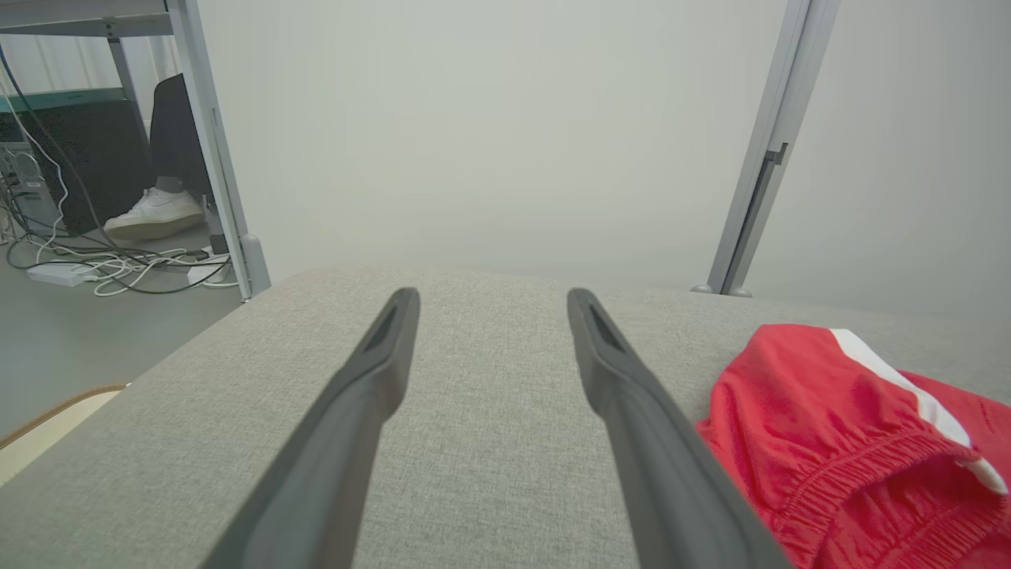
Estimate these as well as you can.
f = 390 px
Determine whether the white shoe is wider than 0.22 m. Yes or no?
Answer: No.
